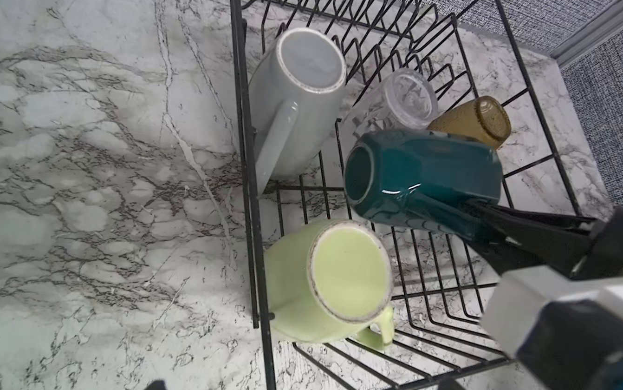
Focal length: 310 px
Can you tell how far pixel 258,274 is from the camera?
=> 0.170 meters
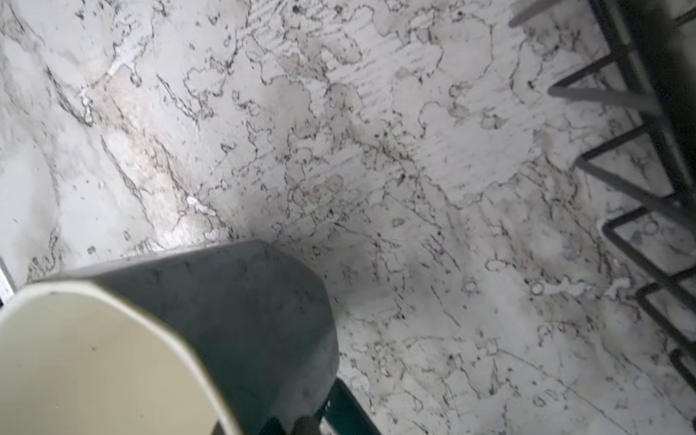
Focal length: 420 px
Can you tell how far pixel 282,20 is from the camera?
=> 0.181 meters
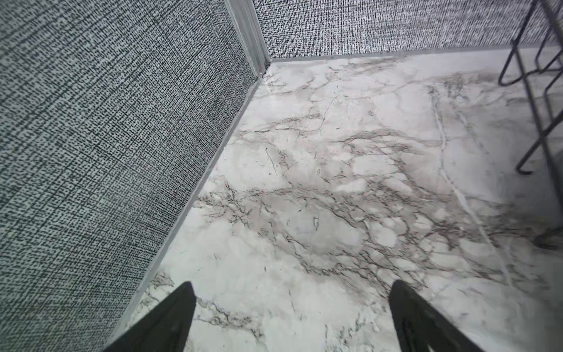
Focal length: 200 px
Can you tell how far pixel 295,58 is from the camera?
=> 0.473 meters
